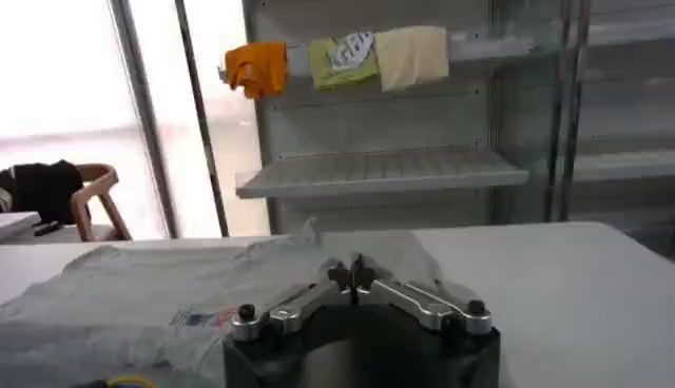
Taking depth into account, what's the distance between the spot at pixel <527, 366> and the spot at pixel <586, 356>? Round it.
About 5cm apart.

I'd like the distance from the camera to the spot at pixel <80, 308>. Round it.
I'd estimate 43cm.

What's the distance from my viewpoint to the spot at pixel <527, 366>? Round it.
About 28cm.

I'd like to know the distance between the spot at pixel <578, 78> and the spot at pixel <277, 59>. Round it.
That's roughly 79cm.

Tell me how far into the scene the spot at pixel <586, 356> sits, measured from the camera. Round it.
29cm, roughly.

